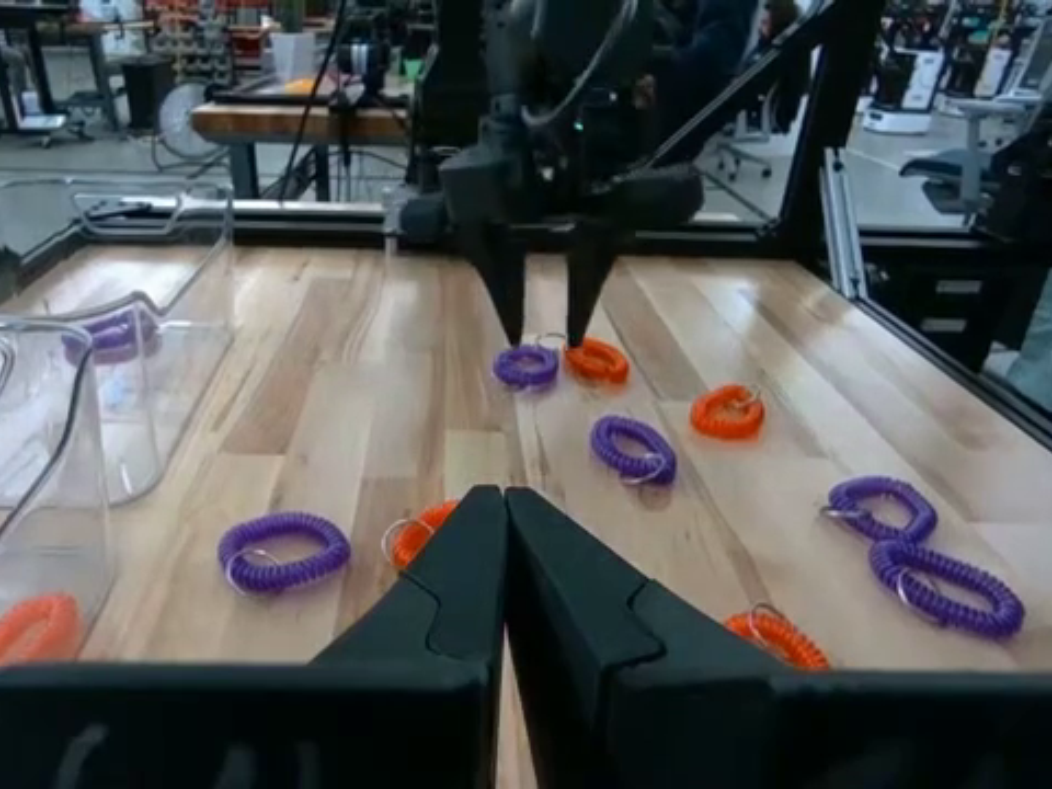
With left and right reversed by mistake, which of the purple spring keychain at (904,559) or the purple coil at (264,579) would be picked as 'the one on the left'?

the purple spring keychain

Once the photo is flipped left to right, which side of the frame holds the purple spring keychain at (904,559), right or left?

left

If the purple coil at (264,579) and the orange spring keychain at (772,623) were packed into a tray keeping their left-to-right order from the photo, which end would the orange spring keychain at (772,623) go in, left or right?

right

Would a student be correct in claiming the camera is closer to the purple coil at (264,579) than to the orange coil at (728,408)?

yes

